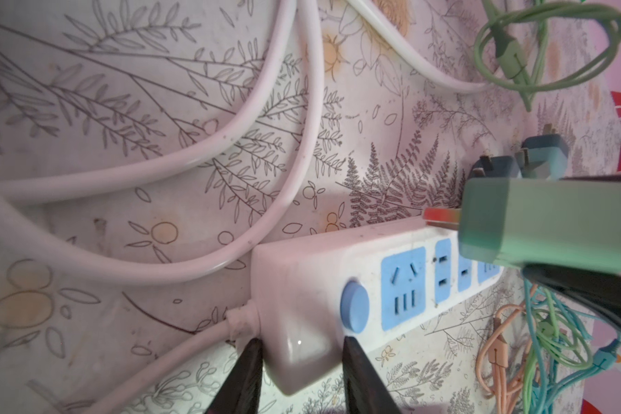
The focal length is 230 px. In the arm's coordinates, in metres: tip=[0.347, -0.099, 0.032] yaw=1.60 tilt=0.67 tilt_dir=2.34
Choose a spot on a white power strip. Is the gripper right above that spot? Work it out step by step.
White power strip: pixel (305, 272)
Going straight down, the gripper lands at: (305, 345)
Error right in the image ~ -0.007 m
Error up in the image ~ 0.032 m
Image right, in the arm's axes = (cos(yaw), sin(yaw)) = (cos(1.60), sin(1.60)) = (-0.029, 1.000)
Image up, in the arm's axes = (-sin(yaw), cos(yaw)) = (-1.000, -0.029)
Move = error right * image right + error up * image up = -0.007 * (-0.029, 1.000) + 0.032 * (-1.000, -0.029) = (-0.032, -0.008) m
Target = tip + move = (0.347, -0.099) + (-0.032, -0.008) = (0.315, -0.107) m
Distance to move = sqrt((-0.032)**2 + (-0.008)**2) = 0.033 m
Lined up (within 0.02 m)? 0.033 >= 0.02, so no
